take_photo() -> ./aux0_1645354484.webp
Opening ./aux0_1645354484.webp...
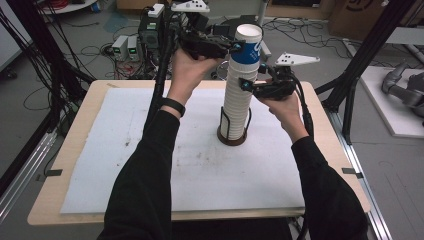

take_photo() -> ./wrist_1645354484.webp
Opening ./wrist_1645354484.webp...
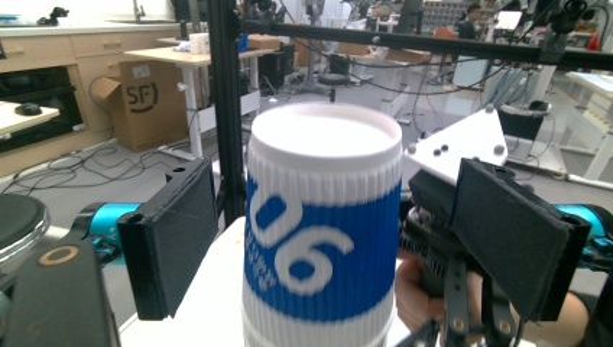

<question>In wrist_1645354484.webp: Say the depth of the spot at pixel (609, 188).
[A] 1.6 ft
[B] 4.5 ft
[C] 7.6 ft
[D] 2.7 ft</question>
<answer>C</answer>
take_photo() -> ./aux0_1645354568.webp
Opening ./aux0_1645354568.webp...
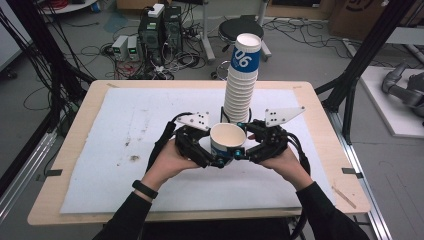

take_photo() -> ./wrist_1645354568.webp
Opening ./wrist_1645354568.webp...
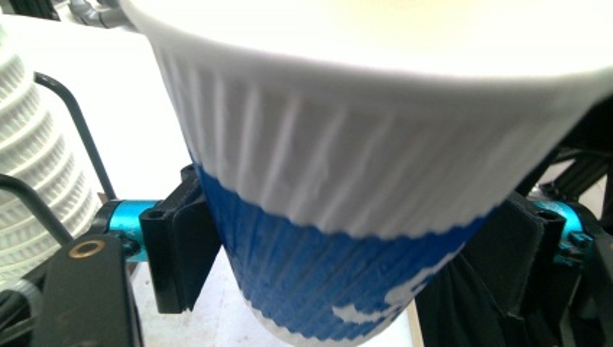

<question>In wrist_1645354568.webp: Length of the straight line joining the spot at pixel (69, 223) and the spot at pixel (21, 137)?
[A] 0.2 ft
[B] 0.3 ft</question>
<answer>A</answer>
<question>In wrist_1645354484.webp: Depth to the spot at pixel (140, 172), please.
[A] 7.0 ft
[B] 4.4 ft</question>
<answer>A</answer>
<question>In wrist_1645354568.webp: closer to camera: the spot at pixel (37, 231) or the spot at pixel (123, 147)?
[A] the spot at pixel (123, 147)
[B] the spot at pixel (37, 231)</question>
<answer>B</answer>
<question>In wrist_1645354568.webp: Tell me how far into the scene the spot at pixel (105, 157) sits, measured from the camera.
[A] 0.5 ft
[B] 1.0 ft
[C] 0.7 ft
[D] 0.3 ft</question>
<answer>B</answer>
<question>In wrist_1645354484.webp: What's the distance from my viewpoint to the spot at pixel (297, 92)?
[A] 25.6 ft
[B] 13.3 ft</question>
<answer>B</answer>
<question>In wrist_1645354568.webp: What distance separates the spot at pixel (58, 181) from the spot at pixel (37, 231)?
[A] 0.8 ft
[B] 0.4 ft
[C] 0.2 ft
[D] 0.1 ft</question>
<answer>D</answer>
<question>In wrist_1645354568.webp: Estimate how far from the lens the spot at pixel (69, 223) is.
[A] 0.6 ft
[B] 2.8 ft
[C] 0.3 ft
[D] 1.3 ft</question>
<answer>A</answer>
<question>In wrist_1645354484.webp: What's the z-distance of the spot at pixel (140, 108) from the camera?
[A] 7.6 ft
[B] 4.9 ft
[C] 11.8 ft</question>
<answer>A</answer>
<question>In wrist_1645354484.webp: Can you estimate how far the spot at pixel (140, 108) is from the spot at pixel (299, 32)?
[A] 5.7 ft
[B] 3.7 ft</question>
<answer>A</answer>
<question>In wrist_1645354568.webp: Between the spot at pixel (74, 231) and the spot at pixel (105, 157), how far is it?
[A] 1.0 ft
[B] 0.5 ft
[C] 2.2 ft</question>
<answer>B</answer>
